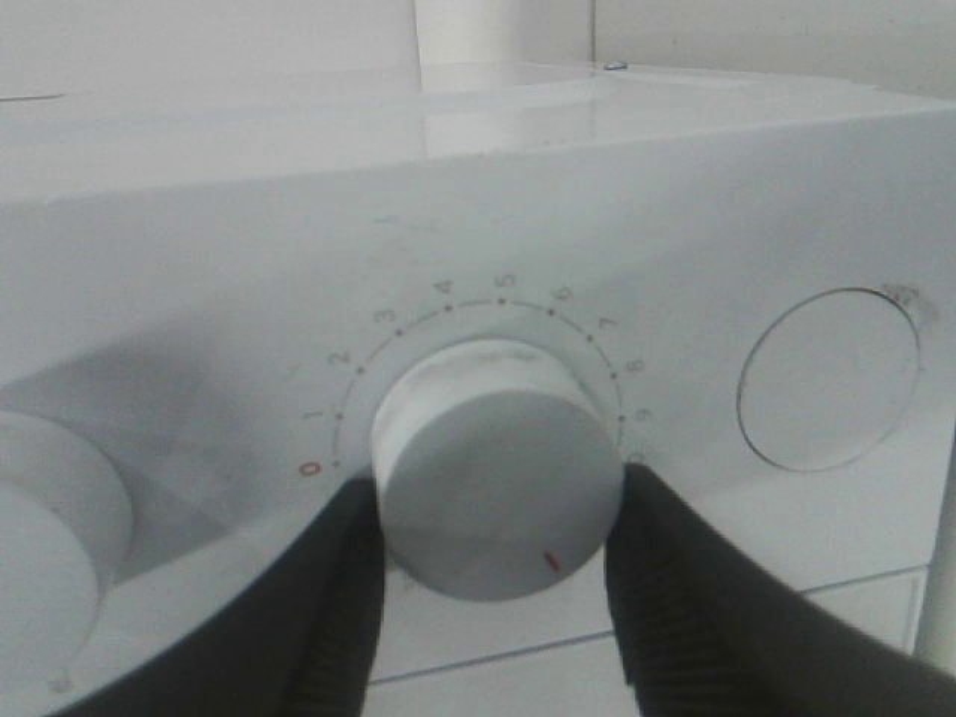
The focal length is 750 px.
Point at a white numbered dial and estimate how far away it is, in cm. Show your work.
Position in the image: (493, 456)
Edge pixels: (477, 341), (519, 598)
Size in the image = sqrt((519 - 477)**2 + (598 - 341)**2) = 260 px
Actual size ~ 3.9 cm
Distance = focal length * actual size / size in the image = 750 * 3.9 / 260 = 11.2 cm
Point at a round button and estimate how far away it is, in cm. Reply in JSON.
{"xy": [829, 381], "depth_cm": 13.0}
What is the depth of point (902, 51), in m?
0.170
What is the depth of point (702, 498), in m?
0.134
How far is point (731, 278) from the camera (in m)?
0.120
